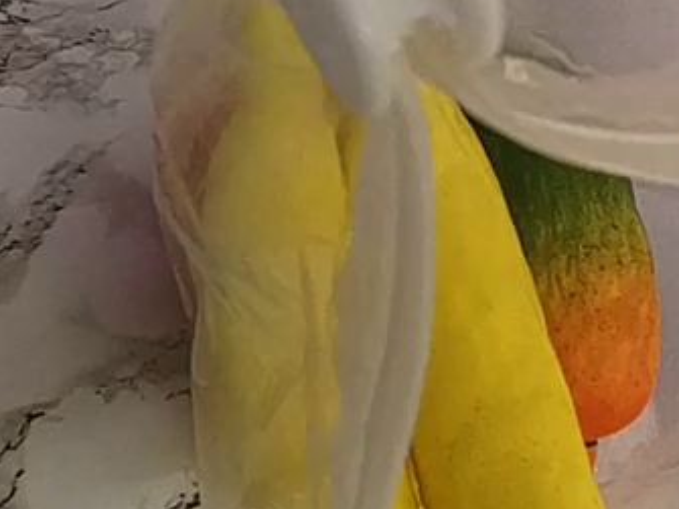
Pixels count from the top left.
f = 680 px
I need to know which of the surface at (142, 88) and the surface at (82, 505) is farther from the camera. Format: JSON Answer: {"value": "surface at (142, 88)"}
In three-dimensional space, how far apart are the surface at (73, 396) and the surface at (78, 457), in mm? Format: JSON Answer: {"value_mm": 17}
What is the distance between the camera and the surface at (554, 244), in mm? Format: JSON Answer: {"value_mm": 161}
